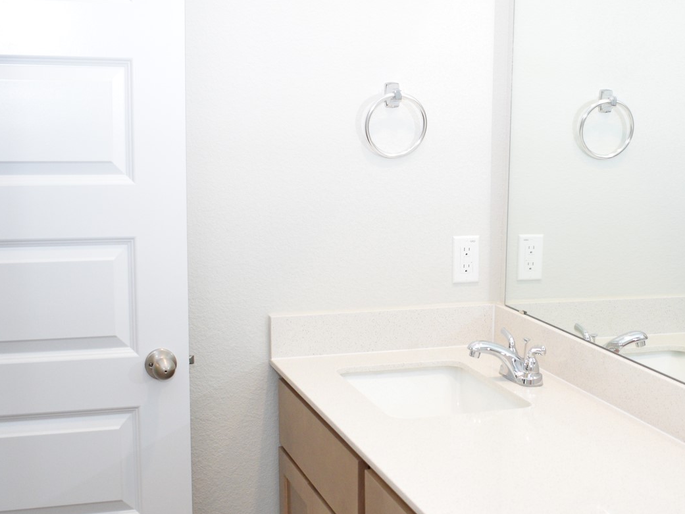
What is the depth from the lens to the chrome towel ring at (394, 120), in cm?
246.4
